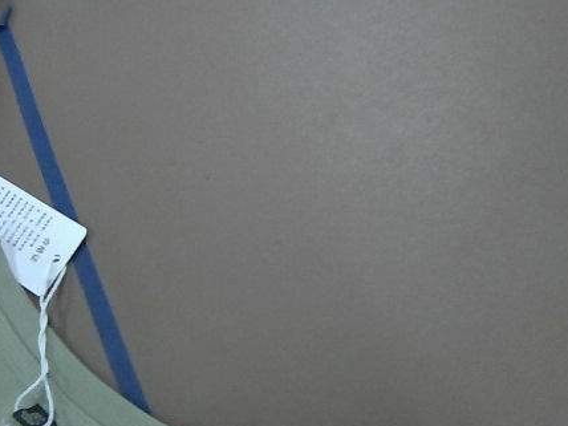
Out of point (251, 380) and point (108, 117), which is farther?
point (108, 117)

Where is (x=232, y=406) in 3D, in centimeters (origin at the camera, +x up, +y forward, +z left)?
(-8.3, 25.8, 2.2)

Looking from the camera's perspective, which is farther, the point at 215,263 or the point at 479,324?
the point at 215,263

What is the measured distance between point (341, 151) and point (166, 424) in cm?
14.8

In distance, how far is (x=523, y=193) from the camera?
27.2 cm

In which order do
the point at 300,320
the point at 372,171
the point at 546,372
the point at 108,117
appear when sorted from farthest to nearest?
the point at 108,117 > the point at 372,171 > the point at 300,320 > the point at 546,372

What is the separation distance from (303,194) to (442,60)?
9.4cm

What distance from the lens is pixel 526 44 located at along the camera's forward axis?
29.9 cm

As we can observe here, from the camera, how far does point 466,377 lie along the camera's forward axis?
246 millimetres

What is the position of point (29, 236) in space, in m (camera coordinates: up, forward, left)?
(-0.012, 0.307, 0.130)

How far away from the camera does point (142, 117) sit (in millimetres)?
323

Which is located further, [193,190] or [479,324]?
[193,190]

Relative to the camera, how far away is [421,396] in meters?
0.246

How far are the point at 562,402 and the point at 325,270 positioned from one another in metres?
0.106

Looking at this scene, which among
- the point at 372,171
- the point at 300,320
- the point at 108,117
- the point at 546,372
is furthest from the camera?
the point at 108,117

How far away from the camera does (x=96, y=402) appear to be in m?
0.267

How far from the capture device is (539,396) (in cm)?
23.8

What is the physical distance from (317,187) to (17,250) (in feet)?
0.509

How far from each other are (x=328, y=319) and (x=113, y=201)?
0.125 metres

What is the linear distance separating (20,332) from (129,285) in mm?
58

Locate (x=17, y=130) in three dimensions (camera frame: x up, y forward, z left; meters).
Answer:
(0.046, 0.335, 0.147)

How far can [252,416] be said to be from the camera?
0.835 feet

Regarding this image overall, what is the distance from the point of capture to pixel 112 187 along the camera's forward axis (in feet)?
1.017
